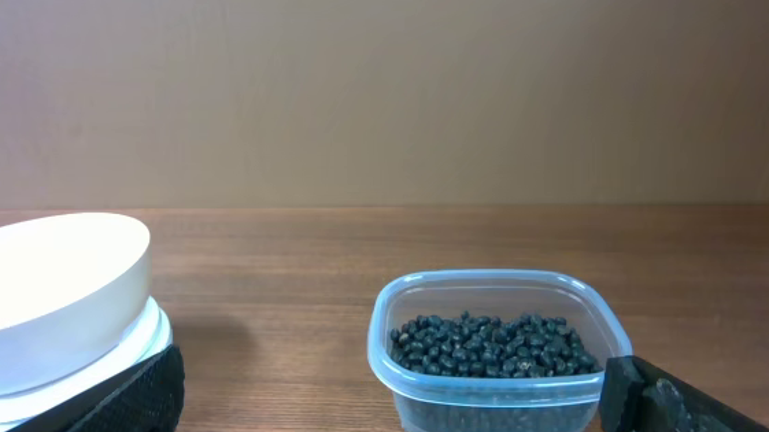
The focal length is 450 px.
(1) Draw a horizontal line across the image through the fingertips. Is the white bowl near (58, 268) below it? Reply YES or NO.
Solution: NO
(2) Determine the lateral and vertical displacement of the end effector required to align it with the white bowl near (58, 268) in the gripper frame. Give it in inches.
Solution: 11.7 inches left, 5.1 inches down
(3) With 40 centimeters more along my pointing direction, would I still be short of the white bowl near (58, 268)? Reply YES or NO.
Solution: NO
